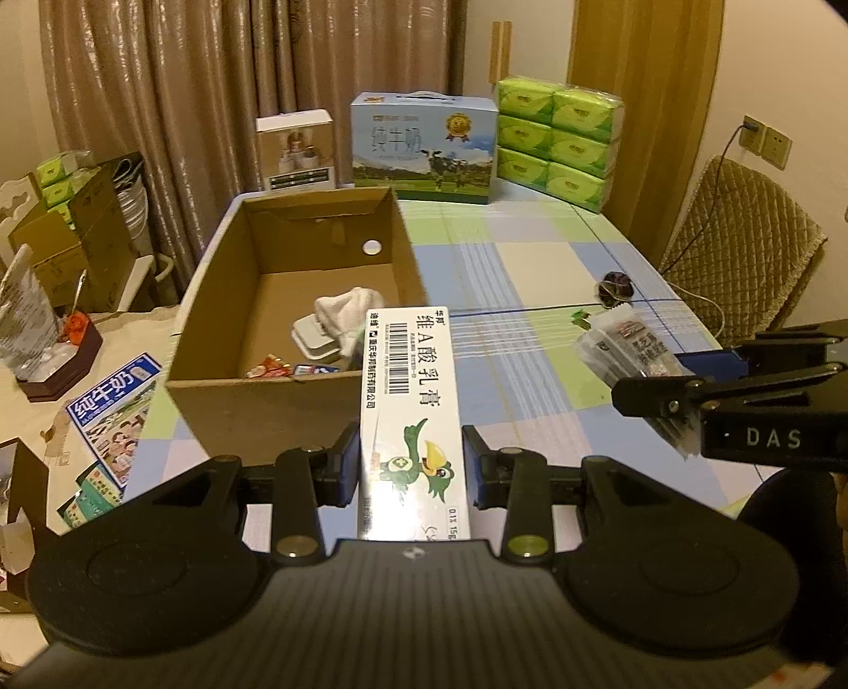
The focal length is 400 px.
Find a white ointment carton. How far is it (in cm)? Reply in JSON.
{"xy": [411, 403], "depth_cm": 15.1}
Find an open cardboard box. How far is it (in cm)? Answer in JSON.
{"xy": [297, 395], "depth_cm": 27.5}
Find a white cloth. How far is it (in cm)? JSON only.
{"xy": [345, 310], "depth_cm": 42.0}
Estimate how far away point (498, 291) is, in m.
0.565
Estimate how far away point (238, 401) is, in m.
0.271
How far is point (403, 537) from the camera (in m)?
0.119
